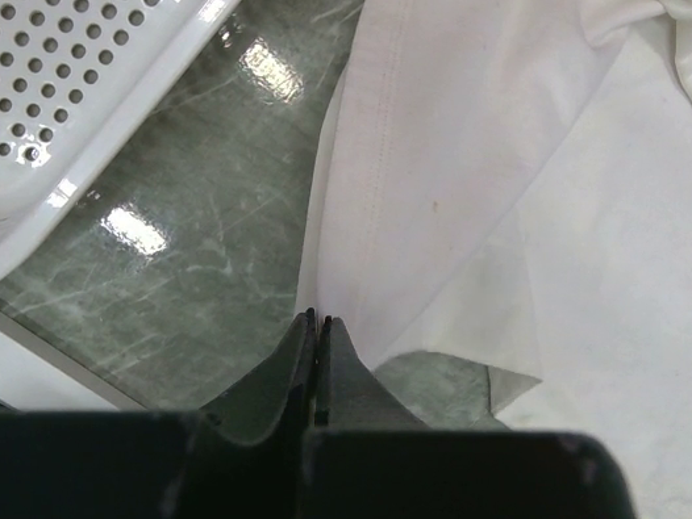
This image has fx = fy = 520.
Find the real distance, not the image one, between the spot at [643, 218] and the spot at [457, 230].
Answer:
About 150 millimeters.
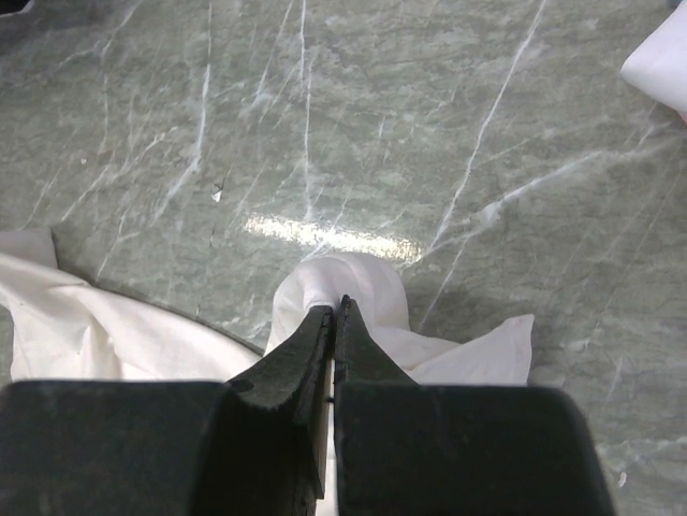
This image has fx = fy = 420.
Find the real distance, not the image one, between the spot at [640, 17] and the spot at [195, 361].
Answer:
About 420 millimeters.
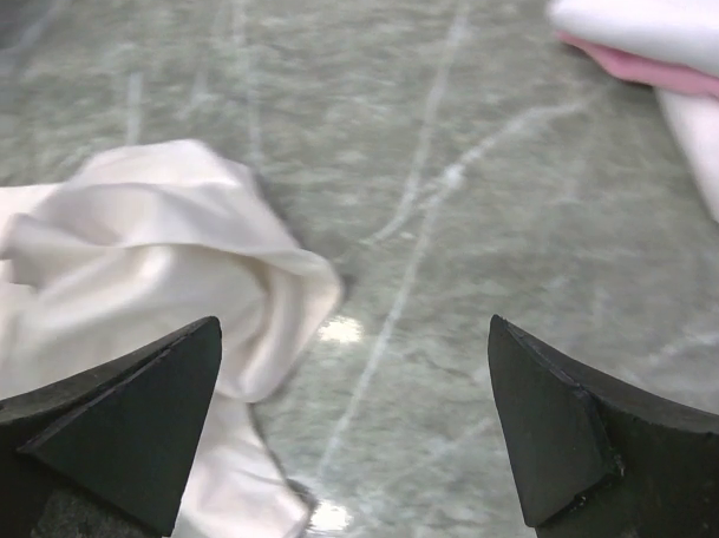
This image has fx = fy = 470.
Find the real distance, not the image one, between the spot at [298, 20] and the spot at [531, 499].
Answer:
About 393 millimeters.
